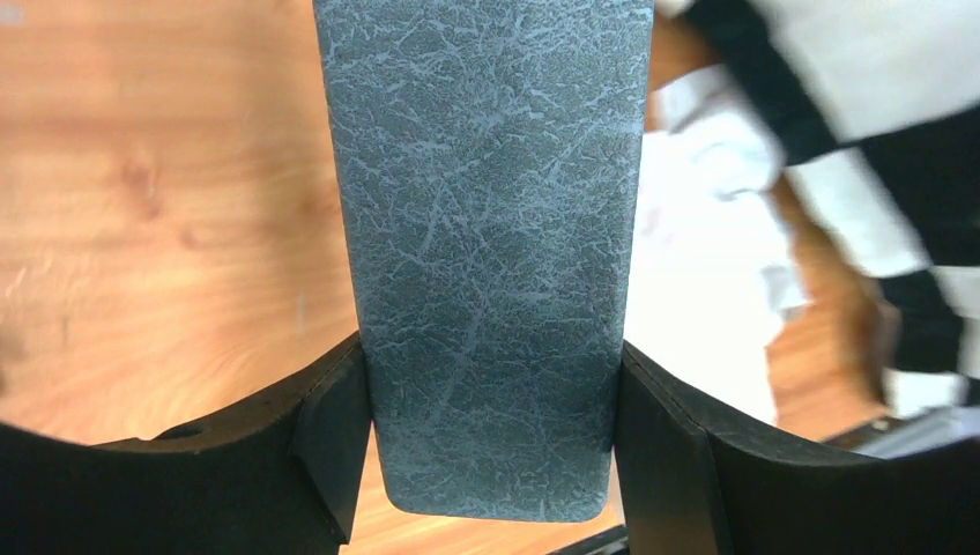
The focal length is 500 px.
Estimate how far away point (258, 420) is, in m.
0.082
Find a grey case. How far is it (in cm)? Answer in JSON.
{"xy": [488, 91], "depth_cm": 9.5}
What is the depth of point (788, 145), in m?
0.343
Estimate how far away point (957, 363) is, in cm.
43.8
